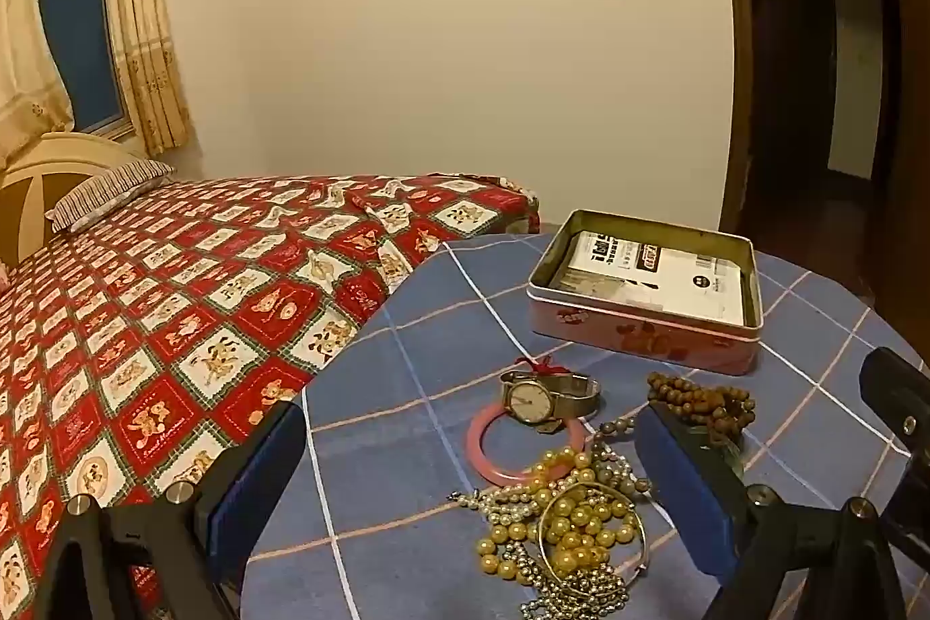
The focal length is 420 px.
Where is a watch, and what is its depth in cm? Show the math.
Pixel: (537, 399)
Opposite edges: (502, 398), (598, 403)
Span in the image = sqrt((598 - 502)^2 + (403 - 398)^2) = 96 px
True span: about 6.6 cm
Depth = focal length * true span / span in the image = 420 * 6.6 / 96 = 28.9 cm
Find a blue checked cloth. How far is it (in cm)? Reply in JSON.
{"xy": [369, 594], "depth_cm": 17.5}
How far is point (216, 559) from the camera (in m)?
0.053
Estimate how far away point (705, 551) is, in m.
0.061
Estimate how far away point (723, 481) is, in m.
0.068
